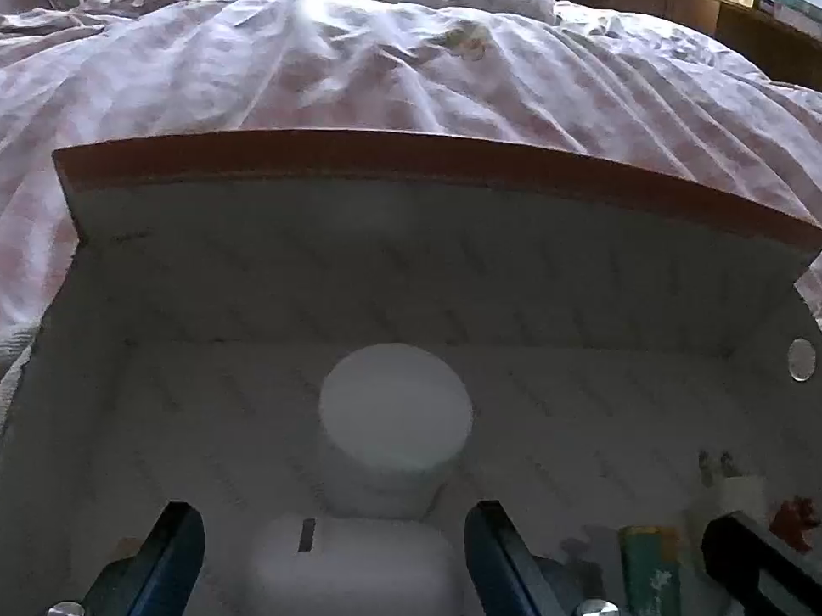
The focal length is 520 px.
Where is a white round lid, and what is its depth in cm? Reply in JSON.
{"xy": [395, 408], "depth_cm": 13.5}
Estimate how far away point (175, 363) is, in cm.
19.4
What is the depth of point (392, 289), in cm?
17.8
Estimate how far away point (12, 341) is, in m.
0.198
